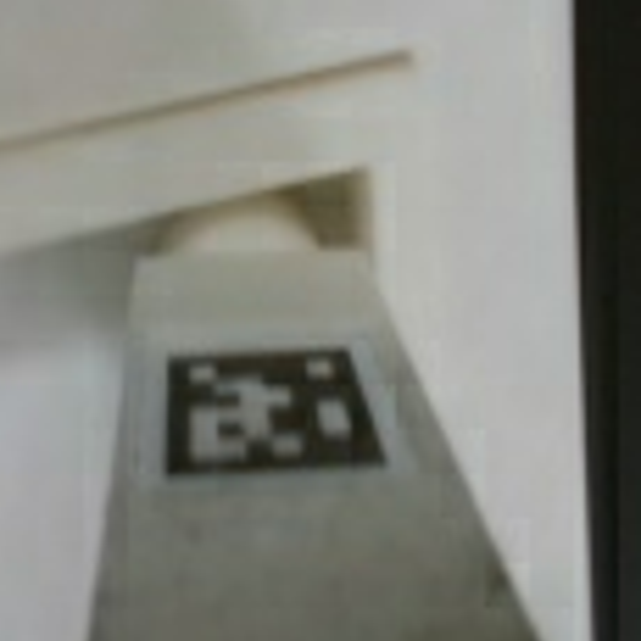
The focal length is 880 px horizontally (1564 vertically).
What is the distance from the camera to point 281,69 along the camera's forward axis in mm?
117

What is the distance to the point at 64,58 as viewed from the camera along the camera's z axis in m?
0.11

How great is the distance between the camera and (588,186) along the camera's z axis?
15.1 cm

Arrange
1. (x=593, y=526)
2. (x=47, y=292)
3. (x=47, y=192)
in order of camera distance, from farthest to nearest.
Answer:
(x=593, y=526) → (x=47, y=292) → (x=47, y=192)

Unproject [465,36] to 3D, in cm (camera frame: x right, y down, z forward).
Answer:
(1.9, -2.1, 11.8)

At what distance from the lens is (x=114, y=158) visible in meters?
0.12

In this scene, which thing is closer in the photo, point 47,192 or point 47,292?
point 47,192

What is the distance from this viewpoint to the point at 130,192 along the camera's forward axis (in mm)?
117

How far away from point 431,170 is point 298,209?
1.9cm

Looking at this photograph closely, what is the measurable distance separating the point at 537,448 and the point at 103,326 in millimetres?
68

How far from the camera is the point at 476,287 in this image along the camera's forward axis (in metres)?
0.12

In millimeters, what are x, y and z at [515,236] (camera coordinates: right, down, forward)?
(26, -6, 123)

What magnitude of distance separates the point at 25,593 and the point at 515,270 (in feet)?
0.28

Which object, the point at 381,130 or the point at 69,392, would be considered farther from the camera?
the point at 69,392

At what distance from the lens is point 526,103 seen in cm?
12.0

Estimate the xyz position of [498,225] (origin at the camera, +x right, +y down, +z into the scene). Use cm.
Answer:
(2.4, -0.7, 12.2)

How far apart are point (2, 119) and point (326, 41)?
0.04 meters

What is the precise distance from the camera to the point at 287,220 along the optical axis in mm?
126

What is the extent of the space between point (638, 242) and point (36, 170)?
0.322ft

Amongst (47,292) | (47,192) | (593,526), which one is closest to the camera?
(47,192)

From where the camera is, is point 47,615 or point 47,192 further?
point 47,615

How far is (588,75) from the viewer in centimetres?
14.8
